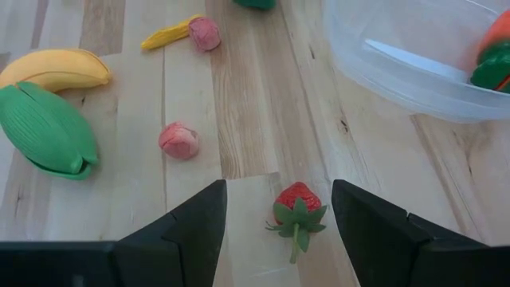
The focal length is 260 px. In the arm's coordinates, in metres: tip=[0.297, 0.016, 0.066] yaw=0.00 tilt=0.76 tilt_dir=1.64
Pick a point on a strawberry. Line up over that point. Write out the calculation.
Strawberry: pixel (298, 208)
Going straight down, the gripper lands at: (280, 210)
Offset right in the picture ≈ 0.011 m
Offset up in the picture ≈ 0.001 m
Picture right, in the arm's axes = (cos(yaw), sin(yaw)) = (cos(0.00), sin(0.00)) = (1.000, 0.000)
Picture up, in the arm's axes = (-sin(yaw), cos(yaw)) = (0.000, 1.000)
Move = offset right × picture right + offset up × picture up = 0.011 × (1.000, 0.000) + 0.001 × (0.000, 1.000) = (0.011, 0.001) m
Target = tip + move = (0.297, 0.016) + (0.011, 0.001) = (0.308, 0.017) m
Length of the move = √(0.011² + 0.001²) = 0.011 m
Lined up before the move (within 0.02 m)? 0.011 < 0.02, so yes
